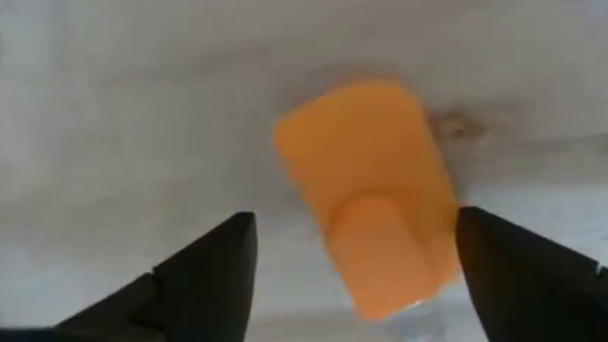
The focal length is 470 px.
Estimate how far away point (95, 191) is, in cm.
12.4
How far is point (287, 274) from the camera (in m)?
0.136
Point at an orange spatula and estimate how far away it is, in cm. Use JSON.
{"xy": [371, 197], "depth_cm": 10.4}
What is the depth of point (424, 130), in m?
0.101
